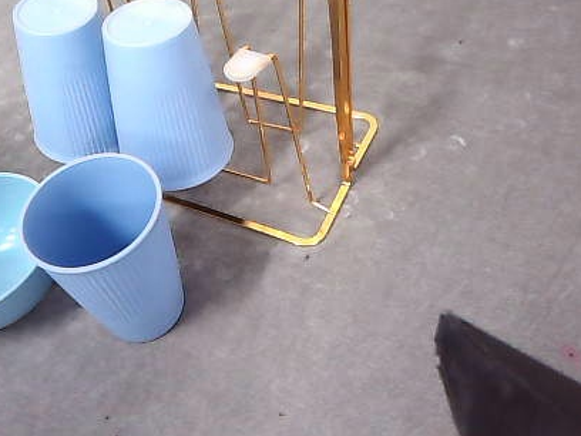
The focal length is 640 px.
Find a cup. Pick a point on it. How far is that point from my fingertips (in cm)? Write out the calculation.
Where the fingertips would meet: at (204, 339), depth ≈ 12.3 cm
Cup: at (94, 228), depth ≈ 40.0 cm
Ahead = object depth - fingertip depth = 40.0 - 12.3 = 27.7 cm
Right of the fingertips ≈ -6.6 cm
Down from the fingertips ≈ -0.2 cm
Straight-line distance = √(ahead² + right² + down²) = √(27.7² + (-6.6)² + (-0.2)²) = 28.5 cm
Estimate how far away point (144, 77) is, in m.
0.39
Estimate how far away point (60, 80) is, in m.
0.42
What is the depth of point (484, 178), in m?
0.44
